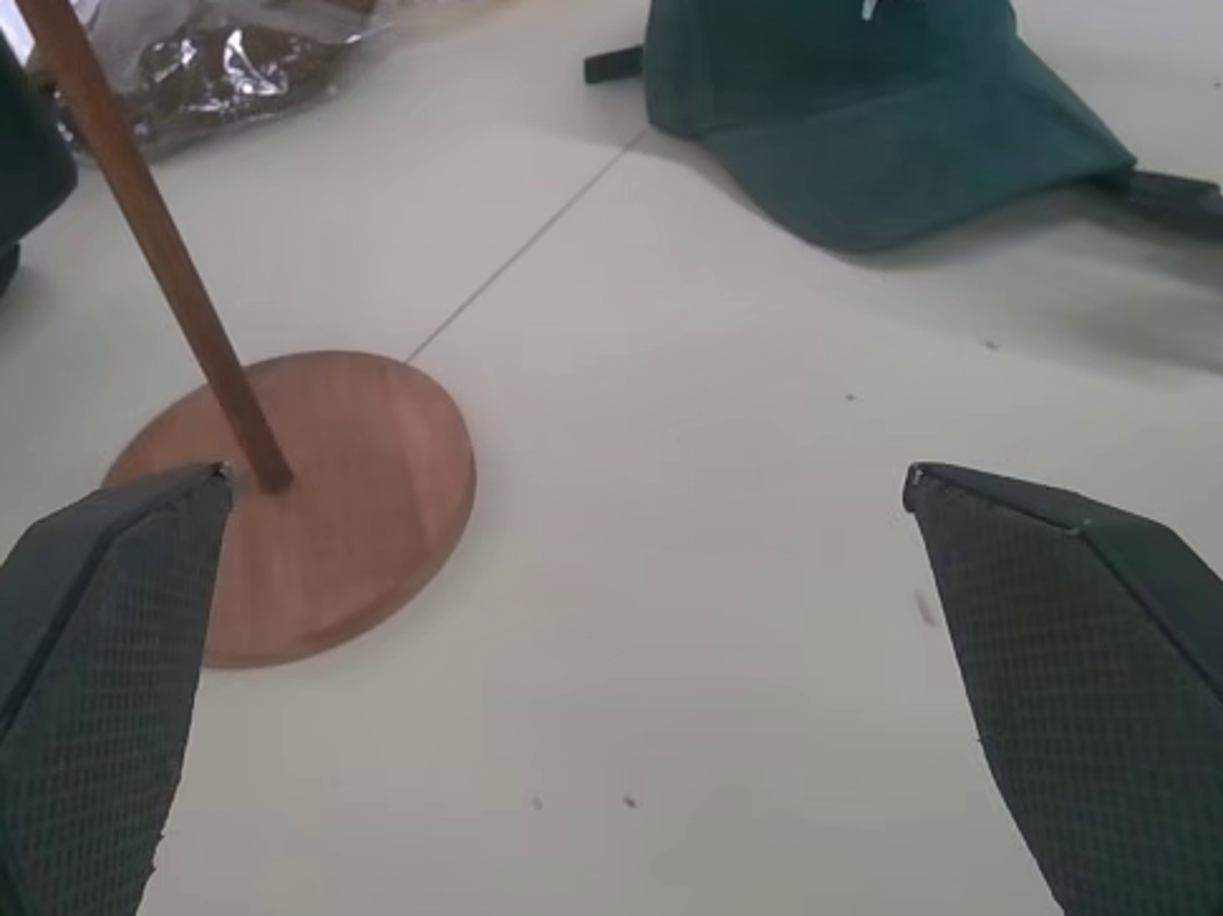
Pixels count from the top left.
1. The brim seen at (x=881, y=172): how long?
0.136 m
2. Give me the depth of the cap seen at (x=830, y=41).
0.419 m
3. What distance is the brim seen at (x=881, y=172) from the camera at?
0.403 m
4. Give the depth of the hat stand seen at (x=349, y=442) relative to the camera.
0.356 m
